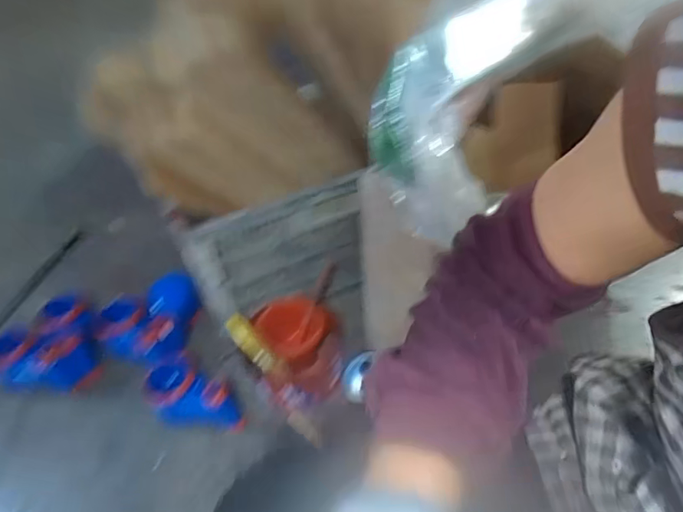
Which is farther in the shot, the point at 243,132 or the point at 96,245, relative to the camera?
the point at 96,245

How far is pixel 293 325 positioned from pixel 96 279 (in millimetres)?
542

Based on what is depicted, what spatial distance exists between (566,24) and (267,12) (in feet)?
1.540

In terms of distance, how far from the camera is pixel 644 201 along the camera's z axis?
0.738ft

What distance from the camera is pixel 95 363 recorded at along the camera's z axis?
794 millimetres

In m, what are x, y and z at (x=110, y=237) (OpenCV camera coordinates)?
(-0.508, -0.040, 1.073)

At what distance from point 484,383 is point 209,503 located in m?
0.537

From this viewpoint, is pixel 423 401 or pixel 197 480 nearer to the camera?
pixel 423 401

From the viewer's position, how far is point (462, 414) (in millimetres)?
284

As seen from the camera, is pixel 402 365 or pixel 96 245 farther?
pixel 96 245

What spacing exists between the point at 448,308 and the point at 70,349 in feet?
2.262

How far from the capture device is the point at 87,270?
1081 millimetres

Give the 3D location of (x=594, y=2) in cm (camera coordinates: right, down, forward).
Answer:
(28.1, -28.1, 54.2)

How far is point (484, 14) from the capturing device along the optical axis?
19.46 inches

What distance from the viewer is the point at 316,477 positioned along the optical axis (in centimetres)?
40.9

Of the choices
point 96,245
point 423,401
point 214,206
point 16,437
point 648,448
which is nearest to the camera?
point 423,401

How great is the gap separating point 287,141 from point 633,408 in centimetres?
50.2

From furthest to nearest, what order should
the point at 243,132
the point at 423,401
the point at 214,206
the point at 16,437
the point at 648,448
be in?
the point at 16,437, the point at 214,206, the point at 243,132, the point at 648,448, the point at 423,401

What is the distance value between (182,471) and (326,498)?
1.290ft

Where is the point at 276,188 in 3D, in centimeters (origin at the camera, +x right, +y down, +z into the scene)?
(-9.6, -10.0, 71.7)

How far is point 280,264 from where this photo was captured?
0.820 m

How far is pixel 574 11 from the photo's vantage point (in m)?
0.543

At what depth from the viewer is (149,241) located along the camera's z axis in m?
1.097
